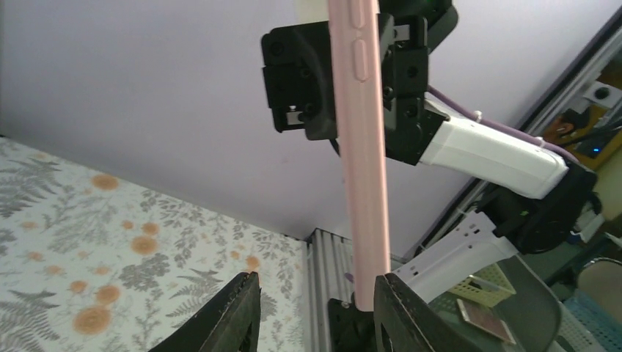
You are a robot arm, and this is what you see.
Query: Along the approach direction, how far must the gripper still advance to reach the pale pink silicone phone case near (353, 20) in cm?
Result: 2.9 cm
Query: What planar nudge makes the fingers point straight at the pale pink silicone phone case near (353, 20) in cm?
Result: 0.9 cm right / 7.3 cm up
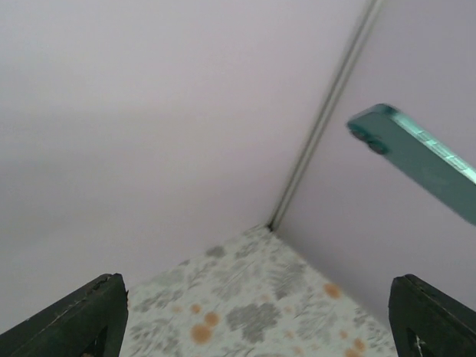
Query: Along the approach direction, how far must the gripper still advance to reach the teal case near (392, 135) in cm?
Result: 14.3 cm
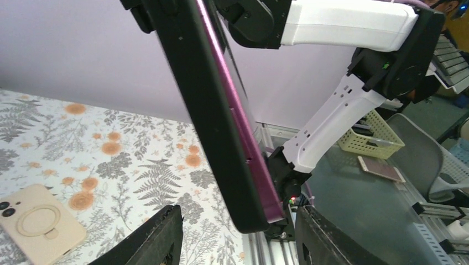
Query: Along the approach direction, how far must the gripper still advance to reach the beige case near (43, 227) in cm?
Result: 21.0 cm
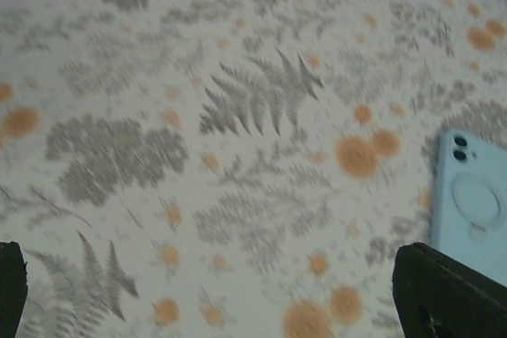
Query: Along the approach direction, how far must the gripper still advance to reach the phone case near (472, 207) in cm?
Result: 24.5 cm
